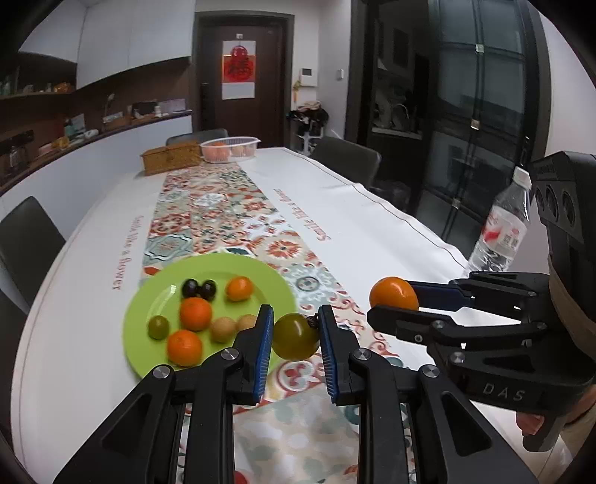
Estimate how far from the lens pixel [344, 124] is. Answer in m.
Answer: roughly 1.722m
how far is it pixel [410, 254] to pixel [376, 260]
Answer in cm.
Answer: roughly 8.0cm
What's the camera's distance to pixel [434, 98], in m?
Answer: roughly 0.966m
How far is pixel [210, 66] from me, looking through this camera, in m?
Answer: roughly 1.550m
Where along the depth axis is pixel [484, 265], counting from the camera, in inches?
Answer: roughly 9.6in
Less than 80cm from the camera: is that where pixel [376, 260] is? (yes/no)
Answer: yes
